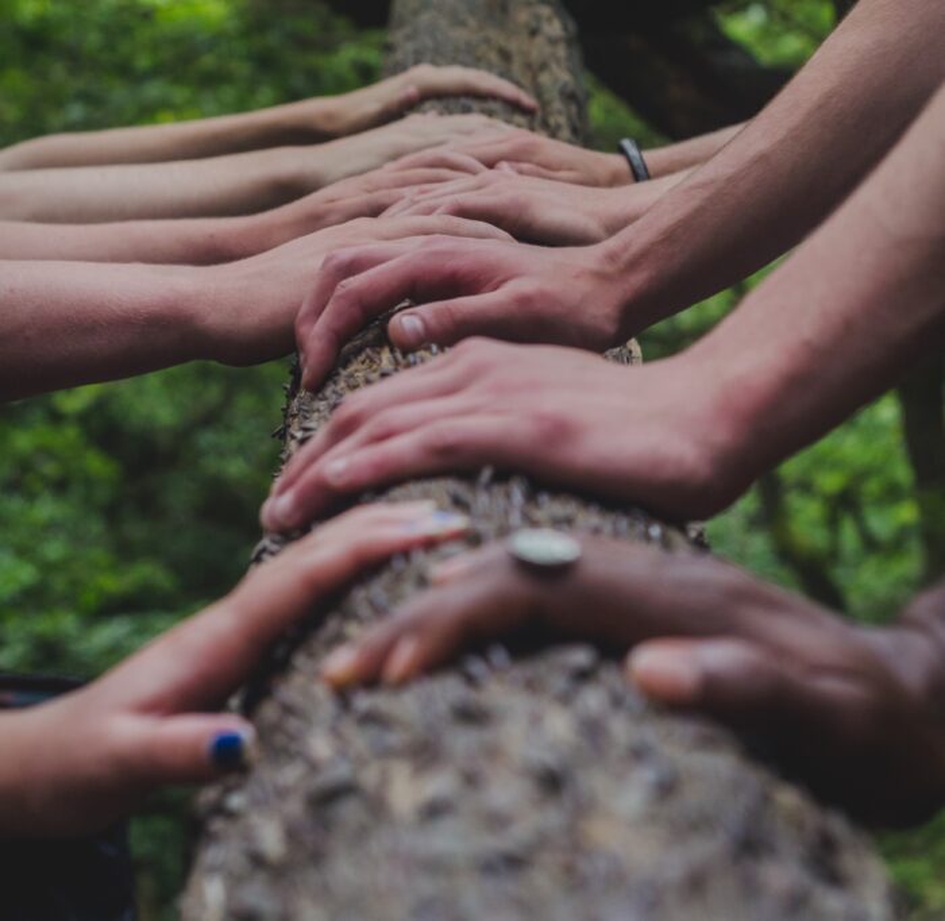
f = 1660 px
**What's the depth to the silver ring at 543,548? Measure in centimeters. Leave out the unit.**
44.3

